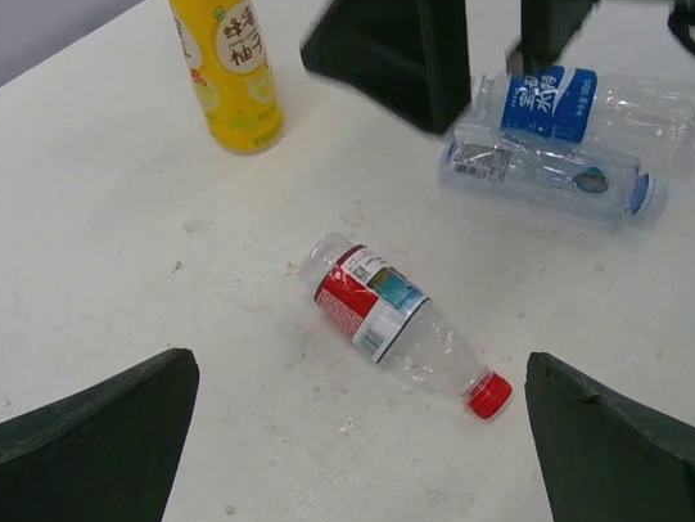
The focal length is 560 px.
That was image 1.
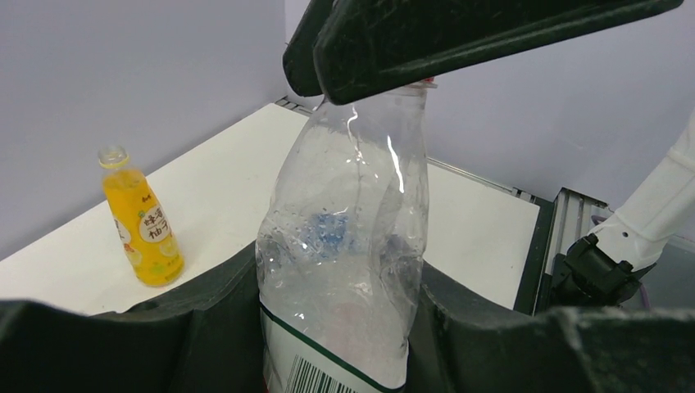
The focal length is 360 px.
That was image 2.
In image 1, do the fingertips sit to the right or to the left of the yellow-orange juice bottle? Right
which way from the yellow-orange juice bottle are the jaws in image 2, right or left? Right
